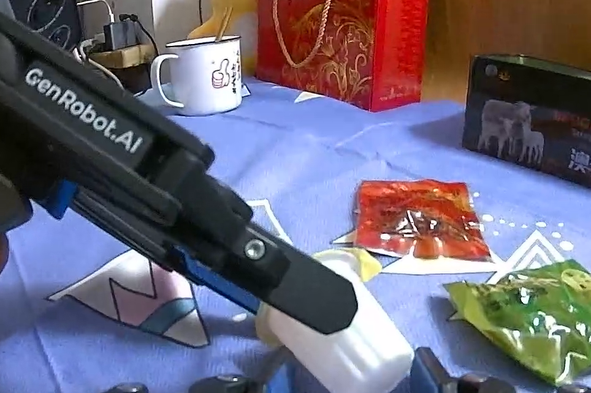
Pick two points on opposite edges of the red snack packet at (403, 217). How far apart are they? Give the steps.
Physical span ~ 7.0 cm
Edge pixels: (357, 216), (479, 221)
Apparent span = sqrt((479 - 357)**2 + (221 - 216)**2) = 122 px
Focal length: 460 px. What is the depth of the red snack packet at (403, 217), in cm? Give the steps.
Distance = focal length * physical span / apparent span = 460 * 7.0 / 122 = 26.4 cm
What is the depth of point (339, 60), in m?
0.49
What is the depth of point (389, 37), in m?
0.46
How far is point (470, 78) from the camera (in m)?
0.36
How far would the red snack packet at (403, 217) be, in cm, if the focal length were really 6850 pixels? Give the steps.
Distance = focal length * physical span / apparent span = 6850 * 7.0 / 122 = 393.0 cm
